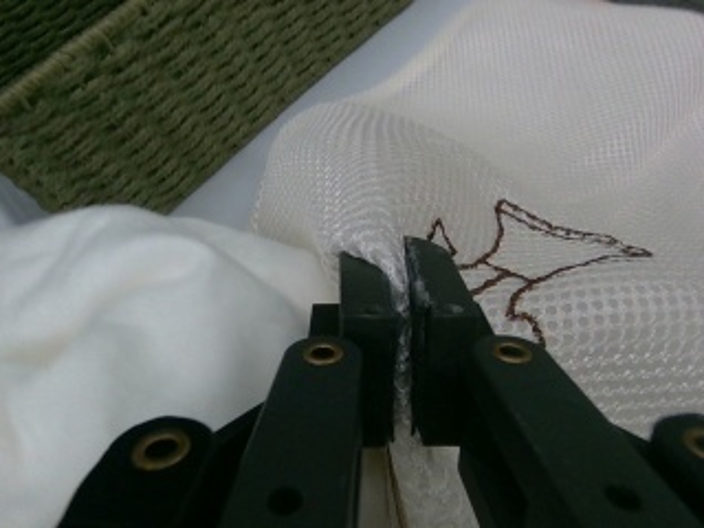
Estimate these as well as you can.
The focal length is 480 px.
Are the camera and the white garment located at x=62, y=331 more than 80 mm apart? (Y/N)
Answer:
Y
what is distance of pixel x=95, y=82 to the camera
A rough figure will do. Tell me briefly.
Answer:
About 248 mm from the camera.
Depth-wise, how much farther is pixel x=632, y=146 than pixel x=691, y=333? A rough figure will do. Tell me briefly.
Answer:
133 mm farther.
How far from the camera would you say pixel x=548, y=34 is? A rough figure will do. Tell me briefly.
Answer:
Its depth is about 304 mm.
how far apart the white garment located at x=62, y=331 and pixel x=632, y=146
A rough figure will do. Tell me briefly.
Answer:
About 292 mm, straight-line.
Does pixel x=621, y=234 or pixel x=166, y=258 sit farther from the camera? Tell me briefly.
Answer:
Pixel x=621, y=234 is the farther one.
So how far away from us is pixel x=702, y=372 in this picture? A rough figure will do. Tell me briefly.
Answer:
135 mm or so.
